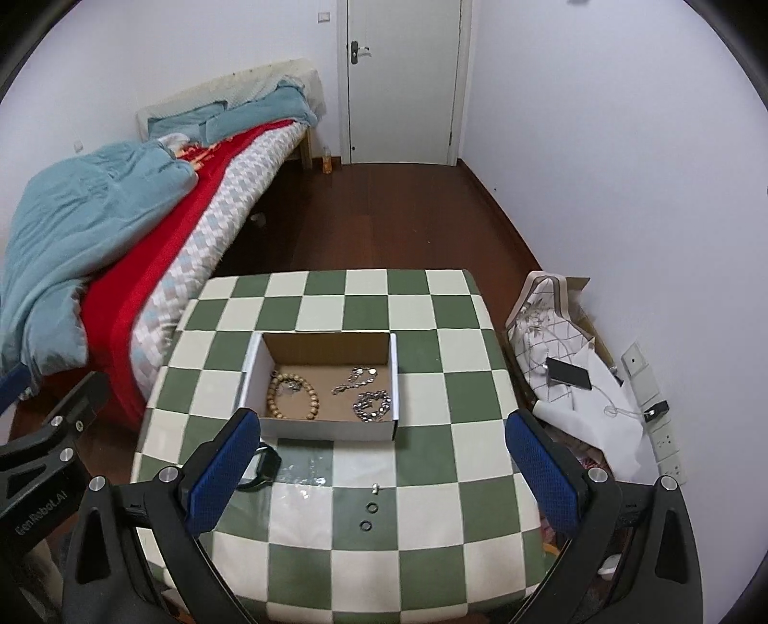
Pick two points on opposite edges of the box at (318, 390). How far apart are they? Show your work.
True size ≈ 13.5 cm
Edge pixels: (318, 332), (318, 439)
Size in pixels = 439 − 332 = 107 px
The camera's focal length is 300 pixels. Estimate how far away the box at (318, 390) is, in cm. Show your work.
Distance from the camera = focal length × true size / size in pixels = 300 × 13.5 / 107 = 37.9 cm
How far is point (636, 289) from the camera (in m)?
0.614
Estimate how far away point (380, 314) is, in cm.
48.9
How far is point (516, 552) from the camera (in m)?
0.249
